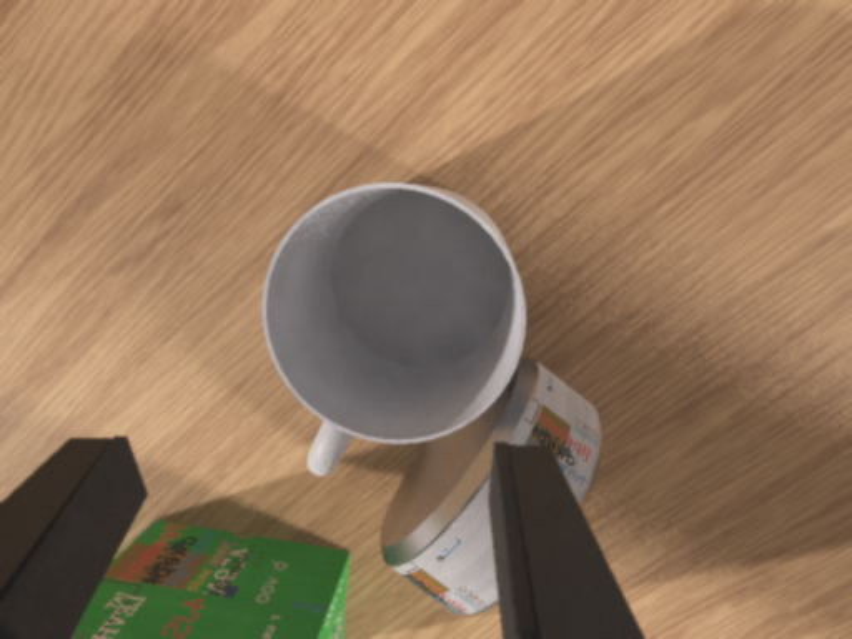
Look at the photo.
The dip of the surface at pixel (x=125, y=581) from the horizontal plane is 90 deg.
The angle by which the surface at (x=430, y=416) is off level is 90 deg.
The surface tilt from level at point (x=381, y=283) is 0 deg.
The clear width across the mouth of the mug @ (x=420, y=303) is 7.2 centimeters.
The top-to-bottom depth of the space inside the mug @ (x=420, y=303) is 7.0 centimeters.
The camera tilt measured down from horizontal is 76 deg.
